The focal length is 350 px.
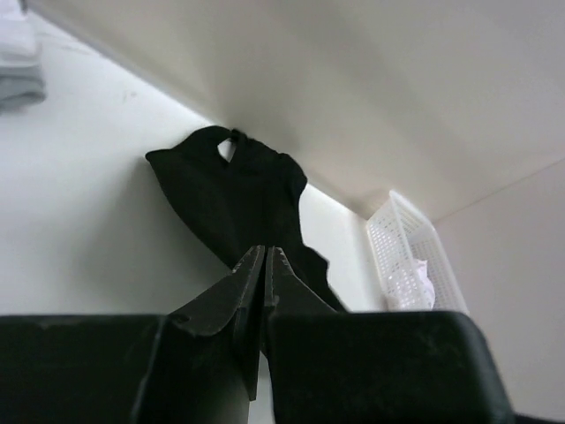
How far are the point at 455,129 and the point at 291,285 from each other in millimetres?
769

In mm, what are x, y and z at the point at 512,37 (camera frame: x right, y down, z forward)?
(403, -305, 580)

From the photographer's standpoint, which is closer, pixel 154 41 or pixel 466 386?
pixel 466 386

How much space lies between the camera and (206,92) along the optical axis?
0.637 metres

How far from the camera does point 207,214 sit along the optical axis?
0.476 meters

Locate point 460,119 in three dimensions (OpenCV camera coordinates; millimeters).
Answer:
(385, -203, 712)

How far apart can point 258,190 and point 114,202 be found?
274 mm

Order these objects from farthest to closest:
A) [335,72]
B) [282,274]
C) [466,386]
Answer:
[335,72], [282,274], [466,386]

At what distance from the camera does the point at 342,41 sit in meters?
0.570

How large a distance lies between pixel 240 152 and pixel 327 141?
0.204m

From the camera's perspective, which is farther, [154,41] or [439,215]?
[439,215]

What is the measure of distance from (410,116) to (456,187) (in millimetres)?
305

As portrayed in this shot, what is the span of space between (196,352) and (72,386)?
1.8cm

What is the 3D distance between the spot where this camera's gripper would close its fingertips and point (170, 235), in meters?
0.339

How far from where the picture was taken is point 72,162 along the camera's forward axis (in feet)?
1.349

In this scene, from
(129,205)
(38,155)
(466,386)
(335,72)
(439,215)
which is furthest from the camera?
(439,215)

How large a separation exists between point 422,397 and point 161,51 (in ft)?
2.132

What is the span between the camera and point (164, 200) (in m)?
0.482

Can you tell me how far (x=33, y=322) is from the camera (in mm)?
34

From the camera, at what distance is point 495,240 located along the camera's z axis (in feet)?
2.862

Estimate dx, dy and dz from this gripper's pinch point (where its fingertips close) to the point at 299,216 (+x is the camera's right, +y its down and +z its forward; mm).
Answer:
(52, -17, 539)

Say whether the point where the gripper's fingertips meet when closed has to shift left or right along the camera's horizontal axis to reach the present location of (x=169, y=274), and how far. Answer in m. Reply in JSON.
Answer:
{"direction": "left", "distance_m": 0.129}

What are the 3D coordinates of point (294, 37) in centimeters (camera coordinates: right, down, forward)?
(3.0, -29.4, 56.0)

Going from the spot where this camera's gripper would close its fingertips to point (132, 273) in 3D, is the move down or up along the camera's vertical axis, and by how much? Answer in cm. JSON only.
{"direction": "down", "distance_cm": 4.9}

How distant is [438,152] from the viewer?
2.578 feet

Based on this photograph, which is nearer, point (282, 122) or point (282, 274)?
point (282, 274)

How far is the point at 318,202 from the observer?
78.7 centimetres
